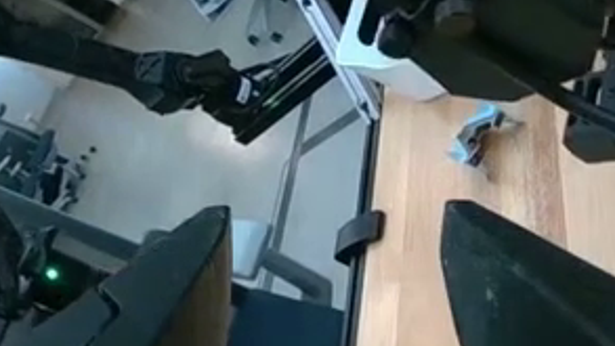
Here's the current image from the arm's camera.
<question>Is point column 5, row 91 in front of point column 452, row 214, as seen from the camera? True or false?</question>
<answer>False.</answer>
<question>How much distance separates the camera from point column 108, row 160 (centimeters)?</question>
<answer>521.4 cm.</answer>
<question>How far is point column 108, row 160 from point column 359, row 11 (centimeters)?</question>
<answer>488.9 cm.</answer>
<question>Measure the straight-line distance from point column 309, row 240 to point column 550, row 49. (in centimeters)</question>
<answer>225.2 cm.</answer>
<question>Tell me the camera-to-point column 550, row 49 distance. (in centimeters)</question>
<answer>21.0 cm.</answer>
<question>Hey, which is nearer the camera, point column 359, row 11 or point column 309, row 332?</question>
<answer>Point column 359, row 11.</answer>
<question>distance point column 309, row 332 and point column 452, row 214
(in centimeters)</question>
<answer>105.6 cm.</answer>
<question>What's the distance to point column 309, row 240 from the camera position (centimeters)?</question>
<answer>244.5 cm.</answer>
